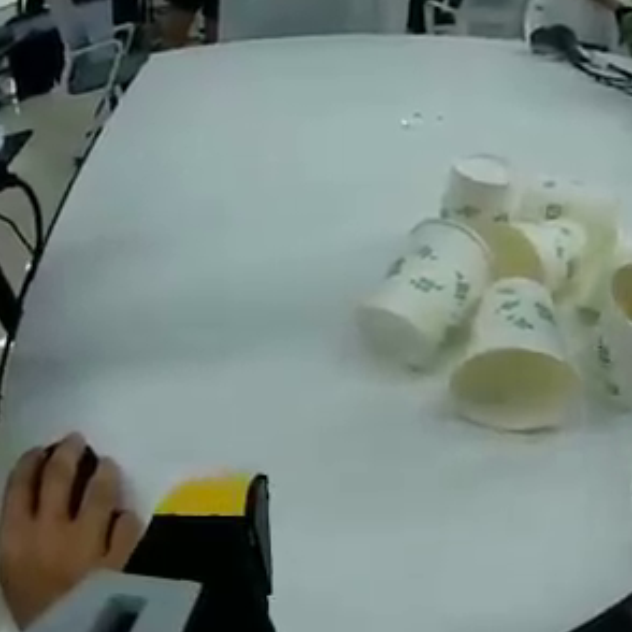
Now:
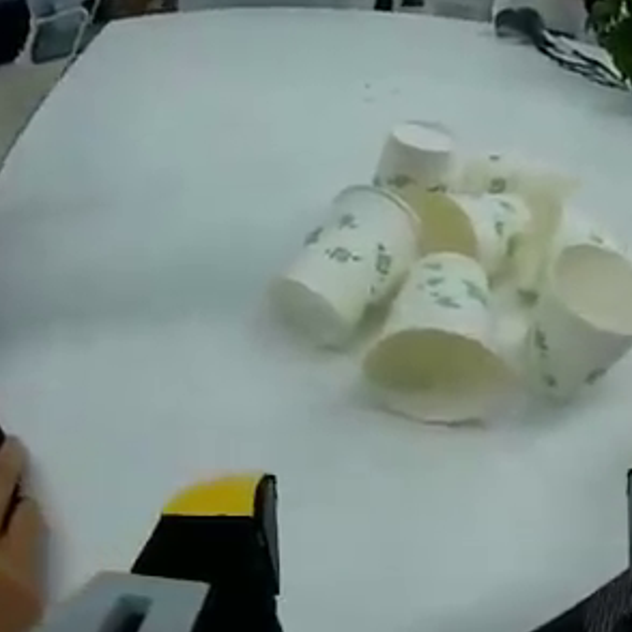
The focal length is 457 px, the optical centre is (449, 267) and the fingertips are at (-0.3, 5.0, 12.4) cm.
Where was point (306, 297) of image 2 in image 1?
[393, 324]
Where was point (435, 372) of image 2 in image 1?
[512, 387]
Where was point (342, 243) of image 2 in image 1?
[425, 274]
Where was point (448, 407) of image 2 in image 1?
[523, 417]
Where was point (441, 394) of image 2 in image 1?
[517, 406]
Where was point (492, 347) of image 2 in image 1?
[564, 362]
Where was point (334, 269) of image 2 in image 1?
[418, 298]
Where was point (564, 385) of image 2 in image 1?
[626, 393]
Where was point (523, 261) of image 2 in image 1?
[581, 281]
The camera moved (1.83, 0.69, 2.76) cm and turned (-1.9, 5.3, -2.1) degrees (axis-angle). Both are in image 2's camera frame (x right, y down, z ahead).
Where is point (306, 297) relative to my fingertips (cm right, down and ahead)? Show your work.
Match in image 1: (393, 324)
Lens distortion: too large to triangulate
Depth by eye ≈ 24.6 cm
Right of the camera ≈ -8.0 cm
Down from the camera ≈ 1.7 cm
From the fingertips = (right, down, depth) - fingertips = (-8.0, 1.7, 24.6) - (-0.3, 5.0, 12.4) = (-7.7, -3.3, 12.2) cm
If I closed now, would that point be between the fingertips? no
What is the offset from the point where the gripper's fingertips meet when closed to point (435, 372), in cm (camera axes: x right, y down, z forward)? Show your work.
Match in image 1: (512, 387)
Lens distortion: too large to triangulate
Depth by eye ≈ 23.8 cm
Right of the camera = (x - centre x) · depth / focal length = (435 - 449) · 23.8 / 457 = -0.7 cm
Down from the camera = (y - centre y) · depth / focal length = (372 - 267) · 23.8 / 457 = 5.5 cm
From the fingertips = (right, down, depth) - fingertips = (-0.7, 5.5, 23.8) - (-0.3, 5.0, 12.4) = (-0.4, 0.5, 11.4) cm
If I closed now, would that point be between the fingertips? no
